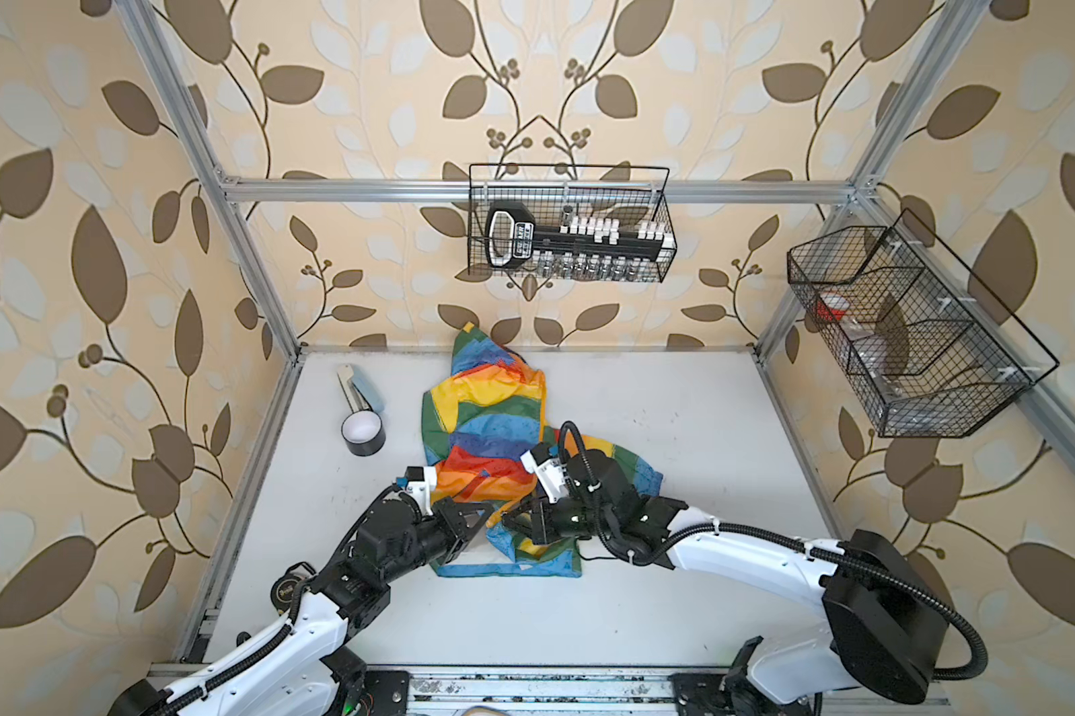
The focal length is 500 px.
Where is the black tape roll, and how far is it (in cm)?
(362, 431), 107.7 cm
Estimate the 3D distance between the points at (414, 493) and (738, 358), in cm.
90.1
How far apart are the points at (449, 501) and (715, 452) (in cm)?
62.3
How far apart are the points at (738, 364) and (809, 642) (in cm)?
79.7
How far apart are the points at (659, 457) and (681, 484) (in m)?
0.07
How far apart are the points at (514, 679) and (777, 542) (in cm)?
48.3
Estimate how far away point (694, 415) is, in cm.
111.2
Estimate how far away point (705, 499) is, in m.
0.96
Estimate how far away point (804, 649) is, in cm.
55.2
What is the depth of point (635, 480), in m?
0.98
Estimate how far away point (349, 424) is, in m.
1.05
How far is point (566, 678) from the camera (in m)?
0.79
